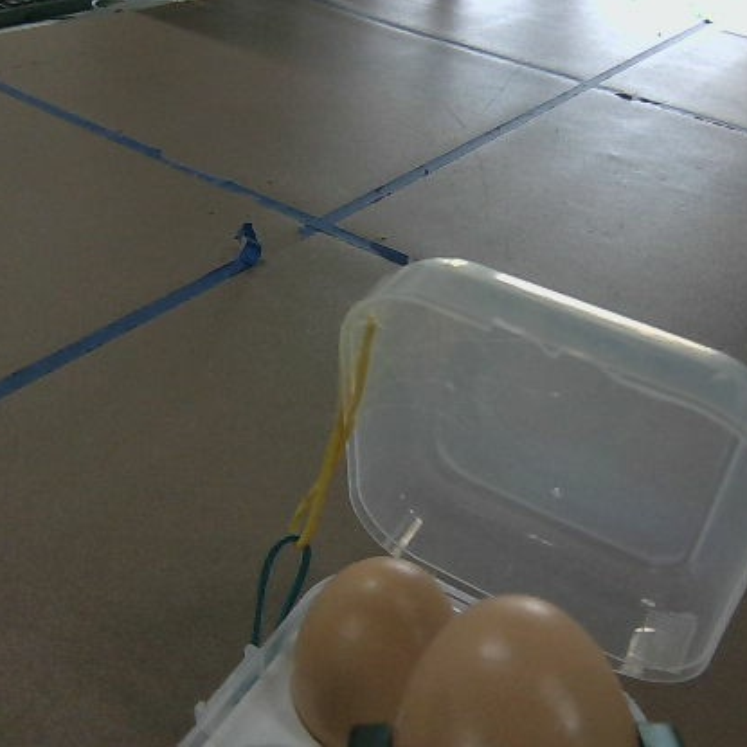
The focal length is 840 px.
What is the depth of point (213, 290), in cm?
42.3
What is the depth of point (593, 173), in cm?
61.5
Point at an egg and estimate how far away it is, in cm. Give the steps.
Pixel: (512, 675)
Edge pixels: (413, 671), (612, 671)
Size in pixels = 612 - 413 = 199 px
Physical size ≈ 3.4 cm
Depth = focal length · physical size / size in pixels = 840 · 3.4 / 199 = 14.4 cm
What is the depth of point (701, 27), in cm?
105.5
